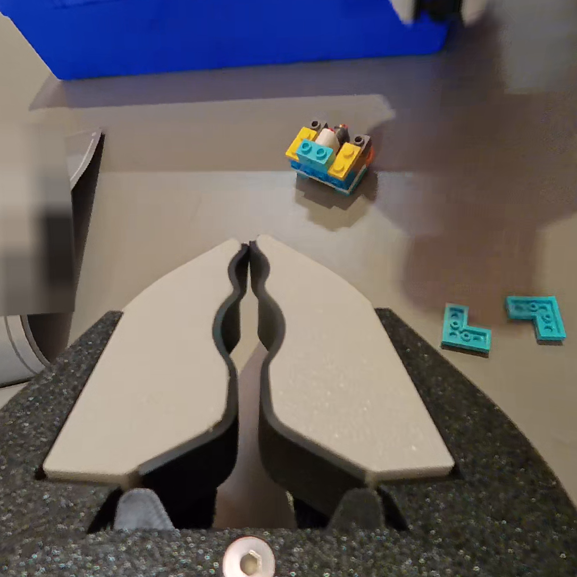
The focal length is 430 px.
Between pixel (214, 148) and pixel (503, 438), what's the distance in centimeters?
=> ~21.2 cm
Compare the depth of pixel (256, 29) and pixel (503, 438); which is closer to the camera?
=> pixel (503, 438)
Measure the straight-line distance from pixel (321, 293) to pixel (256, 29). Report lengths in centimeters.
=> ~19.3 cm
